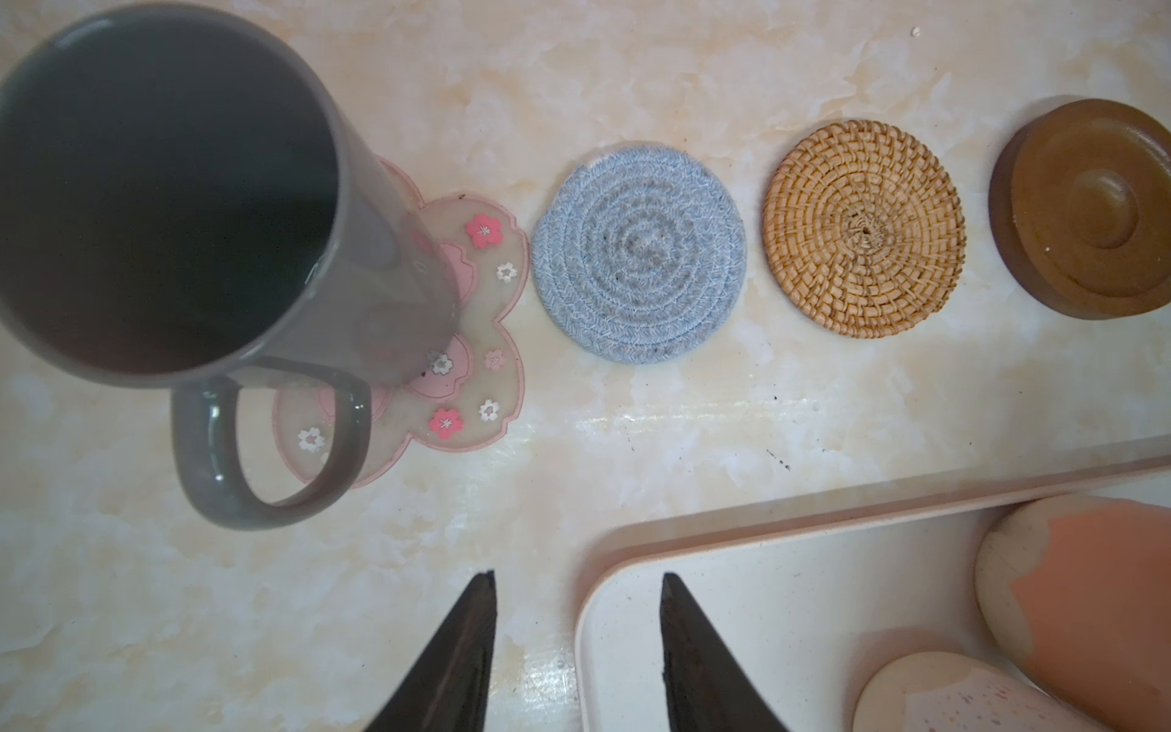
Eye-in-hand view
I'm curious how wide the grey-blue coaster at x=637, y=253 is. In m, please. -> 0.104 metres
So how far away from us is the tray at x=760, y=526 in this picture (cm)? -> 20.2 centimetres
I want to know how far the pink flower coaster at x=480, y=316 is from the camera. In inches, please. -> 8.1 inches
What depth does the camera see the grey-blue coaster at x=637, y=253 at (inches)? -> 8.1 inches
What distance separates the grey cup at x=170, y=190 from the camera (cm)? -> 12.3 centimetres
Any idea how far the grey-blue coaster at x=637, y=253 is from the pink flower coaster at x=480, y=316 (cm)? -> 8.4 centimetres
